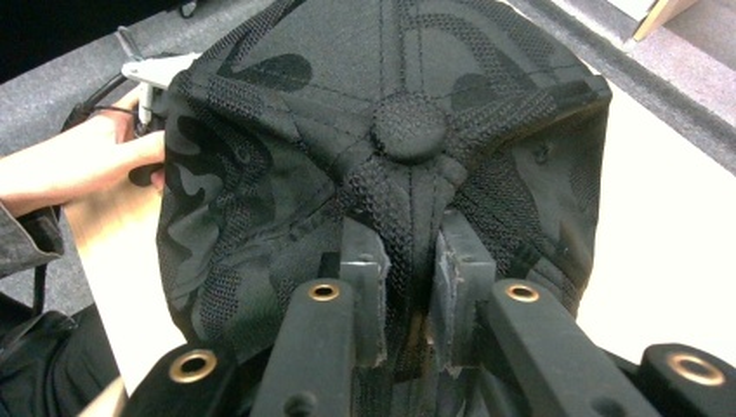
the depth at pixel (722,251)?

Around 0.368 meters

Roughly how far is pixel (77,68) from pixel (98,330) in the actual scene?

Around 1.284 meters

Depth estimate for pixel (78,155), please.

Around 0.309 meters

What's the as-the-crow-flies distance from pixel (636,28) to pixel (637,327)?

Around 1.334 meters

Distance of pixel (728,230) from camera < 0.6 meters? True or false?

True

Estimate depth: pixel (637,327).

Around 0.338 meters

